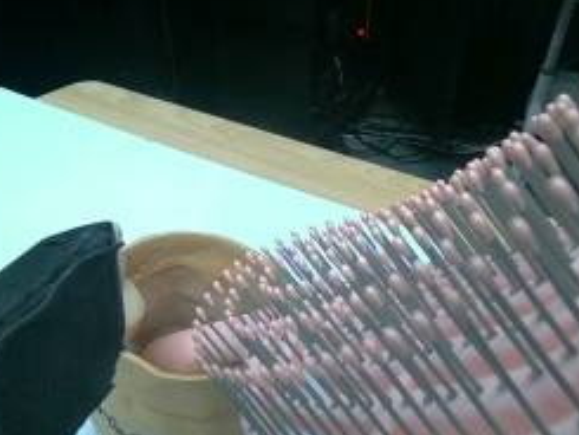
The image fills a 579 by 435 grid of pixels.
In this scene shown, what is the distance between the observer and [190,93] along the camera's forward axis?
150.6cm

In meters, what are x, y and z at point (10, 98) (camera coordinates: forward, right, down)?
(0.501, -0.267, -0.115)

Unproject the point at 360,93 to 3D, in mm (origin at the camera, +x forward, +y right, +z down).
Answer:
(1900, 267, -463)

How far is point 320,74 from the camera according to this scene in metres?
1.573

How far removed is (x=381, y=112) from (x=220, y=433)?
6.058ft

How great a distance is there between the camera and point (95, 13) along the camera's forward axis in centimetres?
132.3

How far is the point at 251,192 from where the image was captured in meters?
0.379

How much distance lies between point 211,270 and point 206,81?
1.408 meters

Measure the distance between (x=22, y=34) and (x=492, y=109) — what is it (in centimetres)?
131.3

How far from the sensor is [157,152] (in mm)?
423

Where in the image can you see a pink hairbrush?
(570, 280)

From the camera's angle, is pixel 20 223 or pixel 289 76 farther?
pixel 289 76

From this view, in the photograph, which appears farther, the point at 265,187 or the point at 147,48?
the point at 147,48

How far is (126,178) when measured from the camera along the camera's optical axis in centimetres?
39.1

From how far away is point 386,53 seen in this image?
1.836 meters

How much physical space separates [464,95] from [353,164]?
129.7 centimetres

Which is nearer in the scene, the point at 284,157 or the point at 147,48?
the point at 284,157

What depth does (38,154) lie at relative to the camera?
1.363ft
